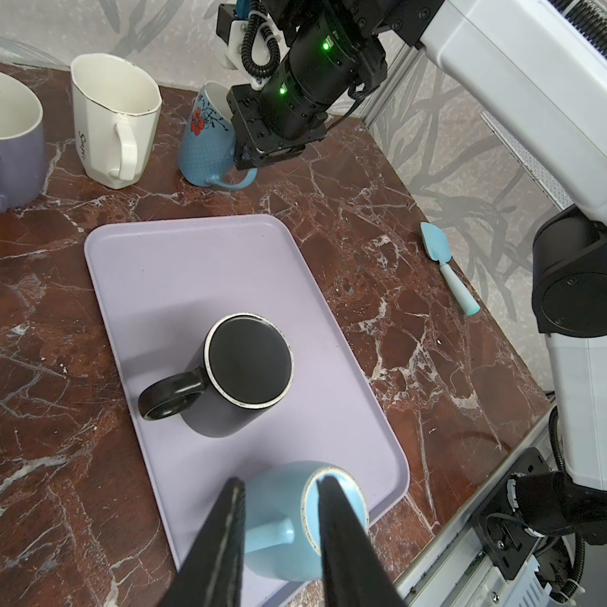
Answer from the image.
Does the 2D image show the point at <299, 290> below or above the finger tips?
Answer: above
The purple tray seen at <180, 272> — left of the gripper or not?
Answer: yes
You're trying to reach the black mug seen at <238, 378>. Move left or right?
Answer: left
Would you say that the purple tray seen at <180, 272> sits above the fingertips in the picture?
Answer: yes
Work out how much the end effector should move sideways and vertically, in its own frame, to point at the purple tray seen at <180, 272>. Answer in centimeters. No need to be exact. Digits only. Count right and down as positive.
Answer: -11, 6
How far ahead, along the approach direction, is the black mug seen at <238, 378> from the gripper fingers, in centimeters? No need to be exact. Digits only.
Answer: 16
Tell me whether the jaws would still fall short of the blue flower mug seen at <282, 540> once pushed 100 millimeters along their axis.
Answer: no
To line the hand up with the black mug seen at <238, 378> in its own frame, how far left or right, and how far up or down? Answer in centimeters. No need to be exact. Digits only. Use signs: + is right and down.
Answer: -3, 8
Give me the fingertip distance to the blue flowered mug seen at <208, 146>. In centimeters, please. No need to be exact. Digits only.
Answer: 41
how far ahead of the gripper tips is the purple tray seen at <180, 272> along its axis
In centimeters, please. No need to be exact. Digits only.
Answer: 31
